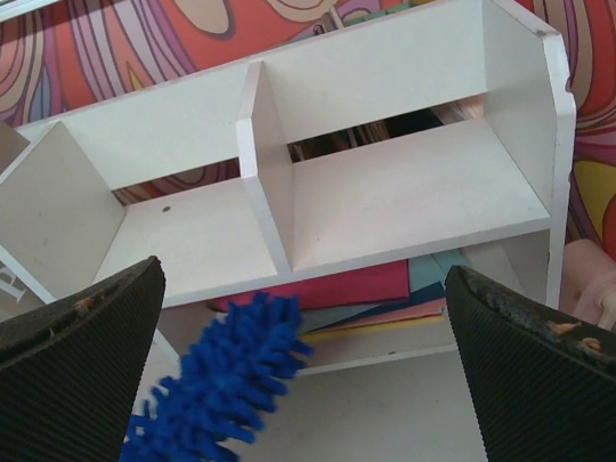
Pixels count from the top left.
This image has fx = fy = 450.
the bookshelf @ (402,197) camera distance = 36.0 cm
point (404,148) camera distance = 40.7 cm
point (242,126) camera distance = 28.6 cm
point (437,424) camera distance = 47.0 cm
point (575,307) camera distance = 48.2 cm
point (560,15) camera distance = 42.1 cm
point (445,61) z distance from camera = 36.7 cm
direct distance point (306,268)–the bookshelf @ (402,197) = 9.7 cm
